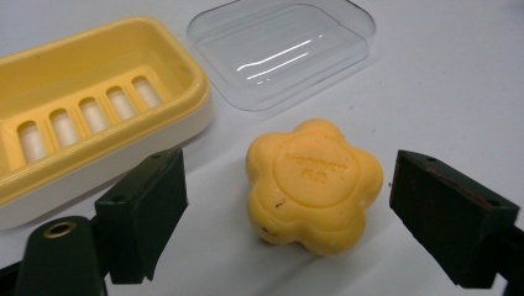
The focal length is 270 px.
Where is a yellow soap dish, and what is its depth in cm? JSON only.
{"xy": [87, 117], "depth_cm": 16.6}
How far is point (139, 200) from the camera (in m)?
0.064
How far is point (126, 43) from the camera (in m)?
0.178
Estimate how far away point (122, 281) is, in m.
0.066
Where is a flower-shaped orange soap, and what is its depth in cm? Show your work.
Pixel: (313, 184)
Edges: (247, 170), (375, 199)
Apparent size = sqrt((375 - 247)^2 + (199 - 170)^2) = 131 px
Real size: about 5.8 cm
Distance from the camera = focal length * real size / apparent size = 270 * 5.8 / 131 = 12.0 cm
